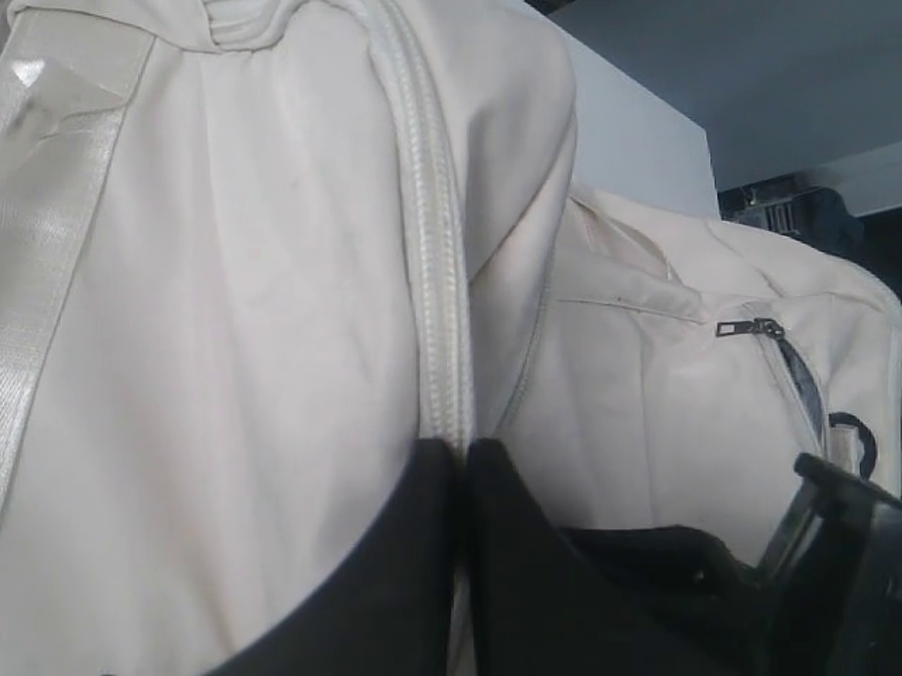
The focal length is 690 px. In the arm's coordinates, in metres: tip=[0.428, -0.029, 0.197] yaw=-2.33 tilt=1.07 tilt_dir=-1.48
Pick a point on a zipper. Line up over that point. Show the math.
Zipper: at (787, 362)
Where the gripper would land: (109, 521)
Error right in the image ≈ 0.315 m
Error up in the image ≈ 0.099 m
Image right, in the arm's axes = (cos(yaw), sin(yaw)) = (cos(-2.33), sin(-2.33)) = (-0.688, -0.725)
Image up, in the arm's axes = (-sin(yaw), cos(yaw)) = (0.725, -0.688)
Move = error right · image right + error up · image up = 0.315 · (-0.688, -0.725) + 0.099 · (0.725, -0.688) = (-0.145, -0.296) m
New position = tip + move = (0.428, -0.029) + (-0.145, -0.296) = (0.283, -0.325) m
Distance to move = √((-0.145)² + (-0.296)²) = 0.330 m
Lined up already (within 0.02 m)? 0.330 ≥ 0.02, so no
